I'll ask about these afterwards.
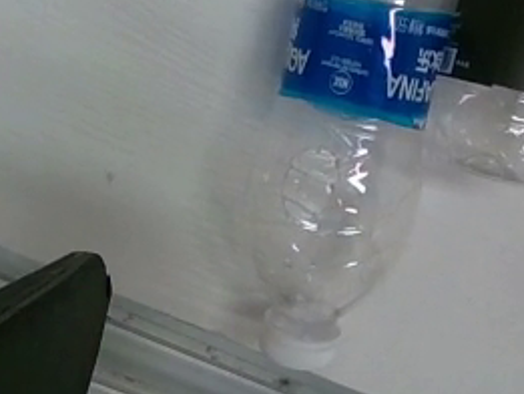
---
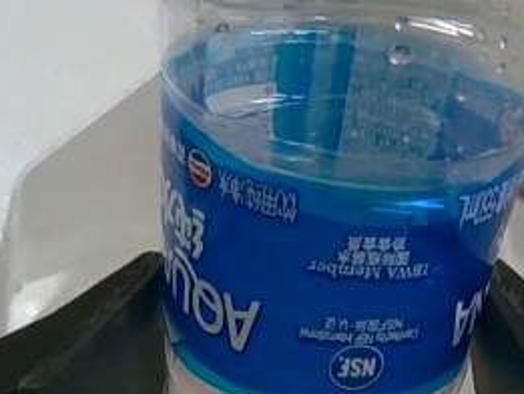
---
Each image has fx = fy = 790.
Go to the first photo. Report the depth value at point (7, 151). roughly 32.5 centimeters
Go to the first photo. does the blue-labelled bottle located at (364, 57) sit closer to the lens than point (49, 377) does no
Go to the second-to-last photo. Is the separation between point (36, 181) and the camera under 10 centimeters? no
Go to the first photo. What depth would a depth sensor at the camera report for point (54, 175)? roughly 33.0 centimeters
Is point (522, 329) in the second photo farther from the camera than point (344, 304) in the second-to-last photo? no
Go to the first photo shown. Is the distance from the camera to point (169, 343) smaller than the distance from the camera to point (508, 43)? no
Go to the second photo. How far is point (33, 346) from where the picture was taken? roughly 10.1 centimeters
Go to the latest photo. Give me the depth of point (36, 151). roughly 56.0 centimeters
